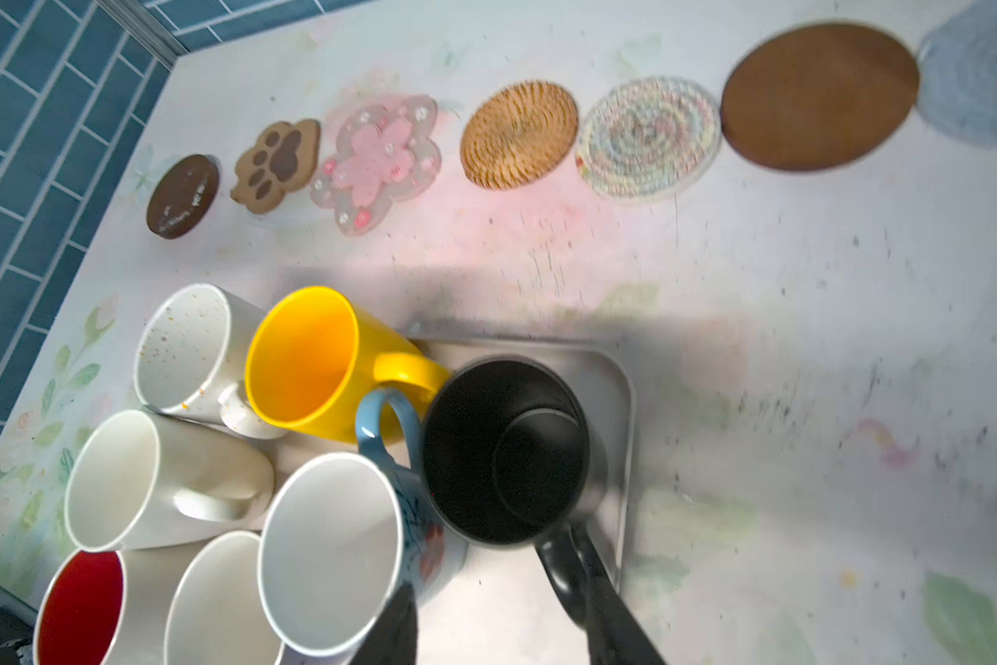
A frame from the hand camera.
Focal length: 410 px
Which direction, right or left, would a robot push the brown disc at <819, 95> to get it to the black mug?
left
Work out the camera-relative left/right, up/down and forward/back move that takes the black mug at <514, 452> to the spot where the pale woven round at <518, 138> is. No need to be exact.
right: 0.01 m, up: 0.24 m, forward: 0.09 m
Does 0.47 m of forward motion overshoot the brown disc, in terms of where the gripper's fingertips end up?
yes
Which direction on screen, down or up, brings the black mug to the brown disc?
up
